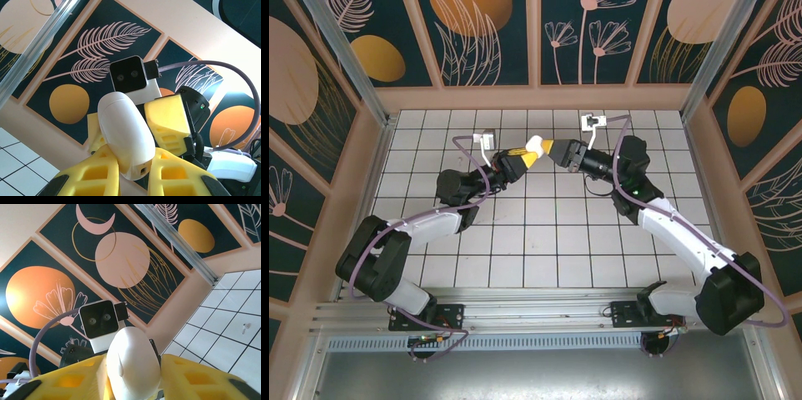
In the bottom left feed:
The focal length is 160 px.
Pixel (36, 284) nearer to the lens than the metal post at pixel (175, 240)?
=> Yes.
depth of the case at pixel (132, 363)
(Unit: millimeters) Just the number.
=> 86
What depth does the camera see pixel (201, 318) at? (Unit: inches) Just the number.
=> 26.4
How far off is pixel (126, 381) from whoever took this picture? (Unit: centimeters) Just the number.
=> 8.5
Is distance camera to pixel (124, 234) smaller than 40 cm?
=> No.
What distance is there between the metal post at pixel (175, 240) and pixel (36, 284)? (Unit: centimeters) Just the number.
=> 64.7
